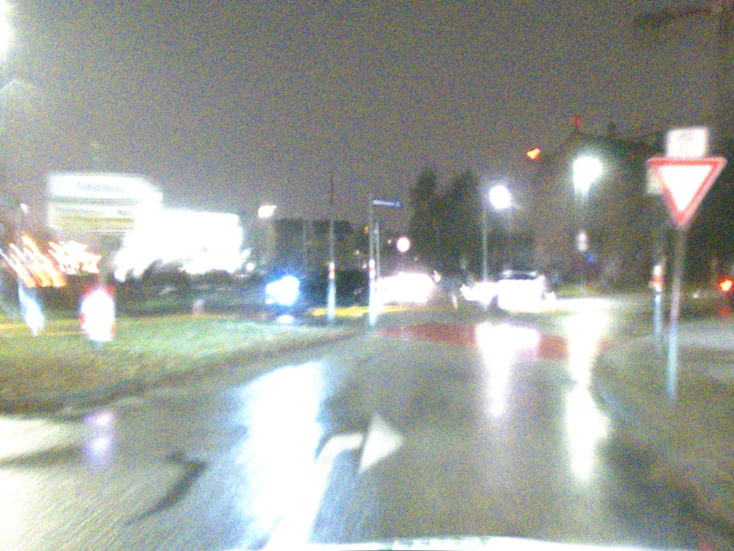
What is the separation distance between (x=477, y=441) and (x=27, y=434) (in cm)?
429

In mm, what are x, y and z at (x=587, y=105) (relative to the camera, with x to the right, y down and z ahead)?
(2636, -1932, 8764)

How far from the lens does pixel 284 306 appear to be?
2853 cm

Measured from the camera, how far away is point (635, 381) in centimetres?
947

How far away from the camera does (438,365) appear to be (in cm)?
1198

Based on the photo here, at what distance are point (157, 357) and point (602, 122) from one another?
728cm

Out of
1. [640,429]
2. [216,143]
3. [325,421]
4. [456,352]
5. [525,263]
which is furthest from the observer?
[525,263]

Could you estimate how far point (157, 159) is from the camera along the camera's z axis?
12727 millimetres

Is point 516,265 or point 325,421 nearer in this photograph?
point 325,421

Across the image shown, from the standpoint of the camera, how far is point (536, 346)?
28608mm

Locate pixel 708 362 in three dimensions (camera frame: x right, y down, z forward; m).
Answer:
(5.50, 1.35, 11.74)

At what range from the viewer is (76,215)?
502 inches

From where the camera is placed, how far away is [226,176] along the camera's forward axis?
1292cm

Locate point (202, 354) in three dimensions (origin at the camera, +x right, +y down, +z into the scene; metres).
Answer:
(-2.70, 1.24, 12.31)

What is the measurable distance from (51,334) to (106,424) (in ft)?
35.1

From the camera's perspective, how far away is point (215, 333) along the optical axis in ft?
54.4

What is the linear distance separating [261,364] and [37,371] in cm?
362

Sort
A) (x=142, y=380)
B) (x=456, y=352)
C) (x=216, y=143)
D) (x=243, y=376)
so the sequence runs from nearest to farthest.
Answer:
(x=142, y=380)
(x=243, y=376)
(x=216, y=143)
(x=456, y=352)

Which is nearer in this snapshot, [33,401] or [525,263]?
[33,401]

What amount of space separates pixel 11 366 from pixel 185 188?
3925 millimetres

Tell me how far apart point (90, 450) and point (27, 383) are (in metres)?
3.15

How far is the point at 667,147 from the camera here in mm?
8606
